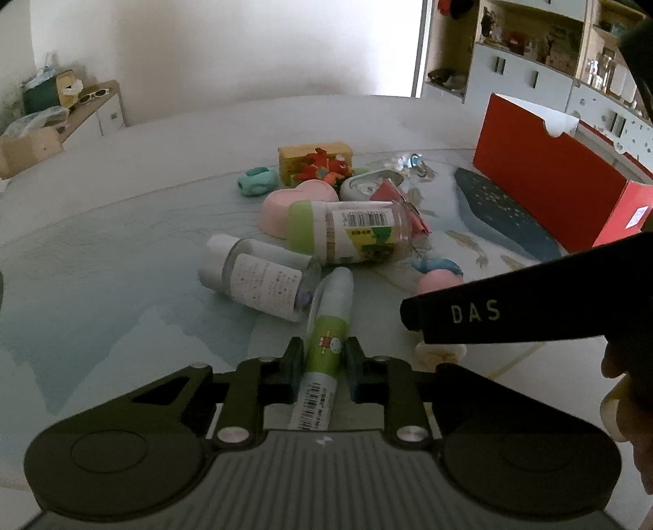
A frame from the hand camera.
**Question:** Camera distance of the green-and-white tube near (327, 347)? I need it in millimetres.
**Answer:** The green-and-white tube near (327, 347) sits about 137 millimetres away.

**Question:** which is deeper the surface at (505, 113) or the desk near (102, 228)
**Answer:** The surface at (505, 113), by depth.

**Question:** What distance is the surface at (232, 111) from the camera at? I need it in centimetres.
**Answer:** Approximately 42.4 centimetres.

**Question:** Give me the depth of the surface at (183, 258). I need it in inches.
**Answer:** About 7.9 inches from the camera.

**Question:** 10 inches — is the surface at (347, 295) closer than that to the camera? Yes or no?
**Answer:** yes

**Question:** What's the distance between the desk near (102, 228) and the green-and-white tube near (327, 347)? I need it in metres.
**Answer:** My estimate is 0.236 metres.

